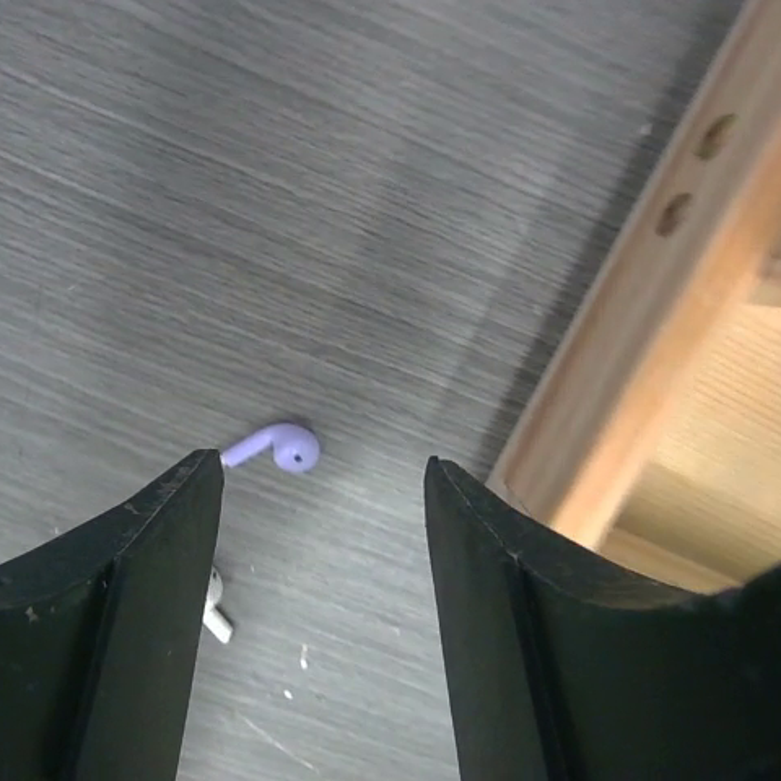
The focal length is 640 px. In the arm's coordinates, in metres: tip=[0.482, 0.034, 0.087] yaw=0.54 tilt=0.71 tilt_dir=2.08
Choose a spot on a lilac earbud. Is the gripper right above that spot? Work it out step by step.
Lilac earbud: pixel (293, 446)
Spot straight below the gripper: (315, 412)
Error right in the image ≈ -0.007 m
Error up in the image ≈ -0.010 m
Image right, in the arm's axes = (cos(yaw), sin(yaw)) = (cos(0.54), sin(0.54)) = (0.858, 0.514)
Image up, in the arm's axes = (-sin(yaw), cos(yaw)) = (-0.514, 0.858)
Move = error right * image right + error up * image up = -0.007 * (0.858, 0.514) + (-0.010) * (-0.514, 0.858) = (-0.001, -0.012) m
New position = tip + move = (0.482, 0.034) + (-0.001, -0.012) = (0.481, 0.022) m
Distance to move = sqrt((-0.001)^2 + (-0.012)^2) = 0.012 m
Lined up (within 0.02 m)? 0.012 < 0.02, so yes
